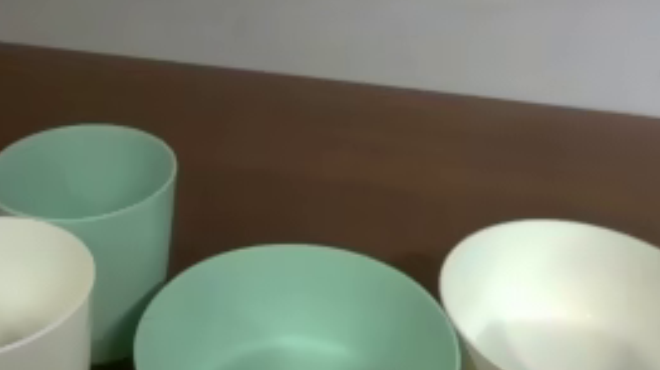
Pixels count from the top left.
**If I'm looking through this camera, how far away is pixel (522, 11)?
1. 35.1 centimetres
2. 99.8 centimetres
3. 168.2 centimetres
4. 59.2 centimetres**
4

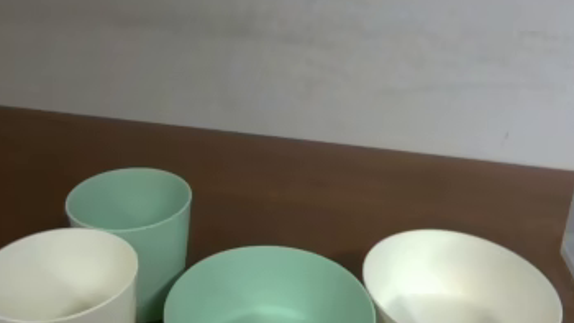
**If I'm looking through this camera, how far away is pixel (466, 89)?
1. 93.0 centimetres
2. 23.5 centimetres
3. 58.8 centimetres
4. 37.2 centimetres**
3

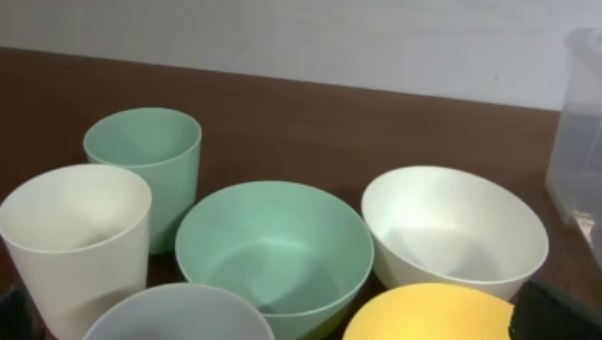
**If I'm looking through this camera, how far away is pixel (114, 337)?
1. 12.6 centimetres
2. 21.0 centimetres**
2

